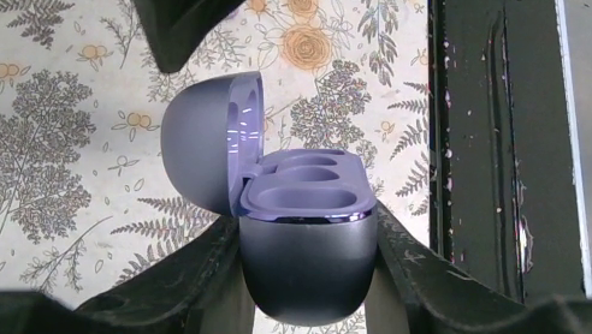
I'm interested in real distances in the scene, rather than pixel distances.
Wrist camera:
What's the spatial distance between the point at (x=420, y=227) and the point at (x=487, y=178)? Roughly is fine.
8 cm
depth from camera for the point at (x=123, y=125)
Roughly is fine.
37 cm
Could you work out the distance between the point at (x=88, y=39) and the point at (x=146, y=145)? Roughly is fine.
9 cm
